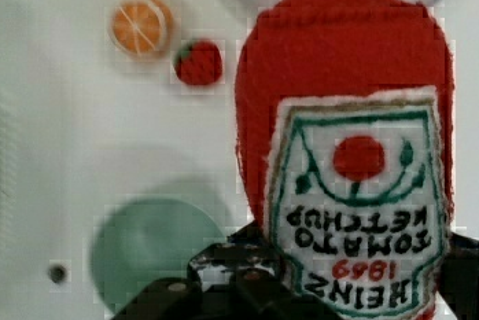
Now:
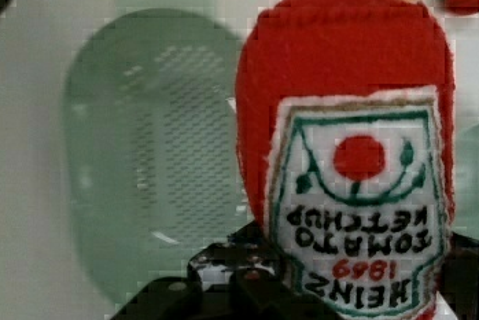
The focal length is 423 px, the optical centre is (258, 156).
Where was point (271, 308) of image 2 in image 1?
on the gripper
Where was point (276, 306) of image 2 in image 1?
on the gripper
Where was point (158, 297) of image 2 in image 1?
on the gripper
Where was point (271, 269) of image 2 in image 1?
on the gripper
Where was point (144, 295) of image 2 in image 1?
on the gripper
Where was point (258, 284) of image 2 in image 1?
on the gripper
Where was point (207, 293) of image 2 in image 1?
on the gripper
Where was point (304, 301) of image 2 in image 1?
on the gripper
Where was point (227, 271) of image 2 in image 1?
on the gripper
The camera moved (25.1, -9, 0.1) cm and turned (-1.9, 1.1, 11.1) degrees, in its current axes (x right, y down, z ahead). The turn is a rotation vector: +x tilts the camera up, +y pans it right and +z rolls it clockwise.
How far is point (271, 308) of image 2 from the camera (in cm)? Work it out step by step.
Same point in image 1: it moves with the camera, so can't triangulate
Estimated depth: about 8.6 cm
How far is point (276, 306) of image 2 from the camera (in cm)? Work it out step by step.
Same point in image 1: it moves with the camera, so can't triangulate
Estimated depth: about 8.6 cm
